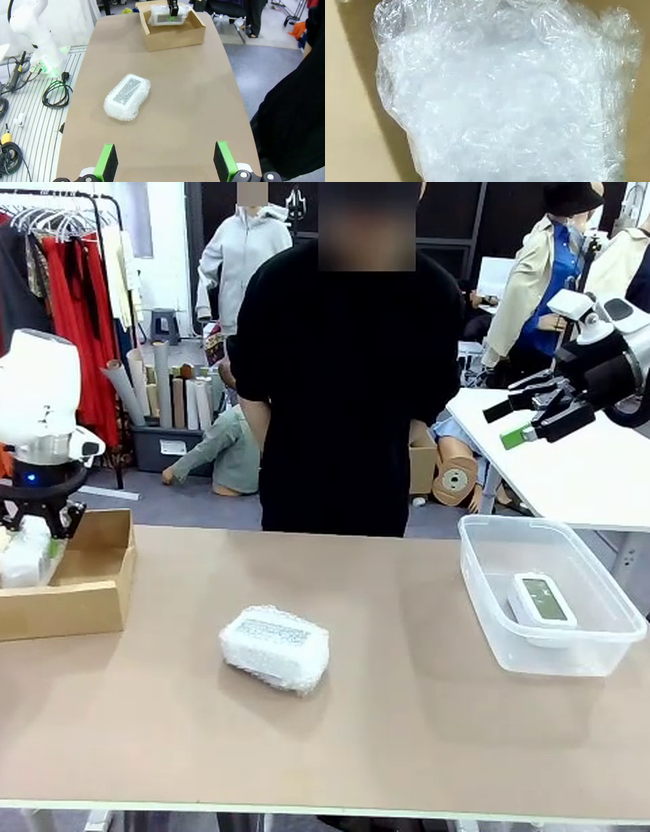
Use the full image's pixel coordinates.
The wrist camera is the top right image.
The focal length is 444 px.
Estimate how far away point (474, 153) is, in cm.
10.6
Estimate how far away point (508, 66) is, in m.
0.099
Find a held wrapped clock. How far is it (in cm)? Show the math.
Pixel: (506, 122)
Edges: (394, 118), (623, 146)
Span in the image = sqrt((623 - 394)^2 + (146 - 118)^2) = 231 px
Actual span: about 5.9 cm
Distance from the camera = focal length * actual span / span in the image = 444 * 5.9 / 231 = 11.3 cm
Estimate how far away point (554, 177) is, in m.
0.108
